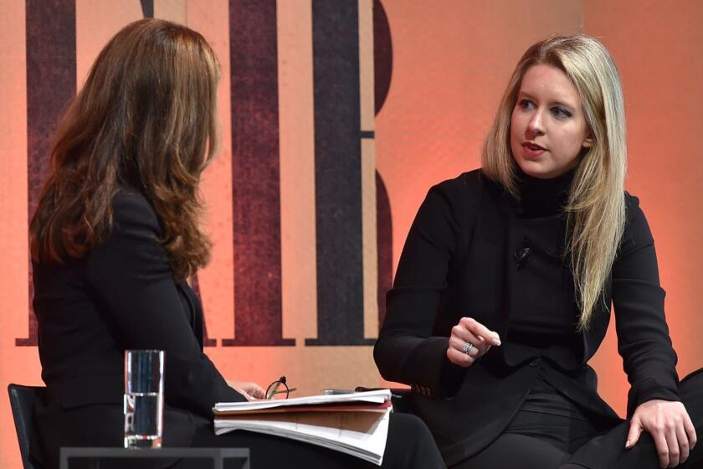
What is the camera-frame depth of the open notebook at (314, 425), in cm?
718.5
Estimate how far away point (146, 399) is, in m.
7.101
